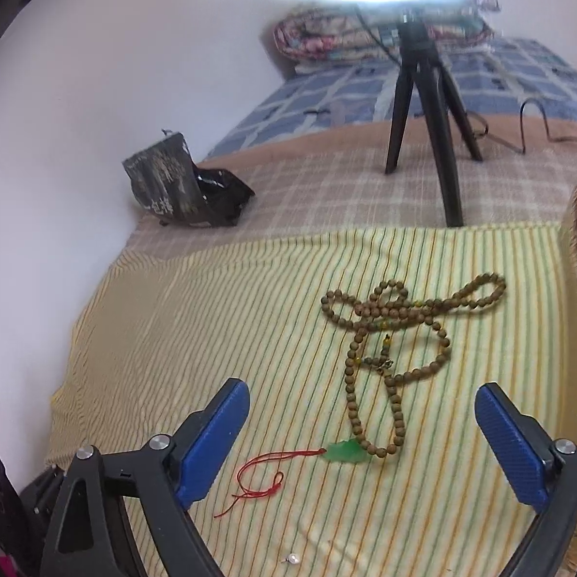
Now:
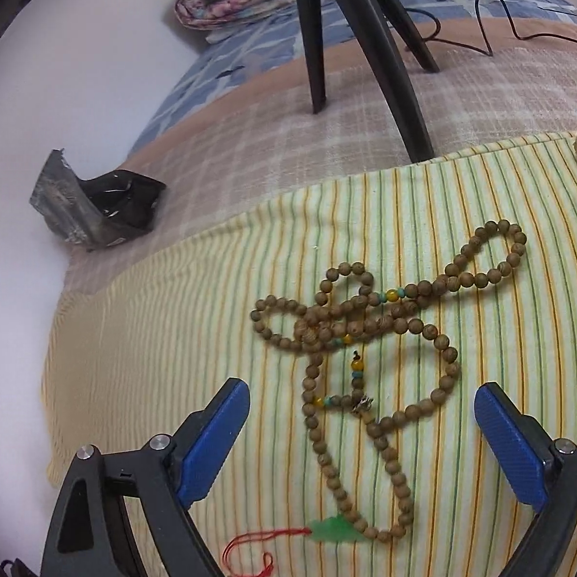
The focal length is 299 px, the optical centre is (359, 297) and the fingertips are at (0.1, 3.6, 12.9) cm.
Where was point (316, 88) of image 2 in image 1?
[392, 160]
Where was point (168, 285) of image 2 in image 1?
[251, 268]
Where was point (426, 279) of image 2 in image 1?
[440, 298]
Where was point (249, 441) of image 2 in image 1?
[296, 383]
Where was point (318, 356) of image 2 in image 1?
[362, 332]
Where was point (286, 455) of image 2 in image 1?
[323, 394]
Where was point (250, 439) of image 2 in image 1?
[297, 382]
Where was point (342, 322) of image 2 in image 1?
[383, 314]
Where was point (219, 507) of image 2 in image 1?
[251, 430]
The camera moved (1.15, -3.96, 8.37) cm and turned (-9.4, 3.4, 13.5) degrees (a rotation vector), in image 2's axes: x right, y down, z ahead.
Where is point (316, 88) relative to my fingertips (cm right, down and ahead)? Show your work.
In image 1: (392, 160)
Lens distortion: too large to triangulate
Depth by eye ≈ 20.7 cm
Right of the camera ≈ -3.7 cm
Down from the camera ≈ -17.8 cm
From the fingertips = (right, down, depth) − fingertips = (-3.7, -17.8, 20.7) − (0.1, 3.6, 12.9) = (-3.8, -21.4, 7.8) cm
Between the fingers? no
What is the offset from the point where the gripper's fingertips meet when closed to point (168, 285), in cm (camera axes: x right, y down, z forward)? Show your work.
In image 1: (251, 268)
Lens distortion: too large to triangulate
Depth by eye ≈ 20.5 cm
Right of the camera ≈ -15.4 cm
Down from the camera ≈ -1.0 cm
From the fingertips = (right, down, depth) − fingertips = (-15.4, -1.0, 20.5) − (0.1, 3.6, 12.9) = (-15.5, -4.6, 7.6) cm
Between the fingers? no
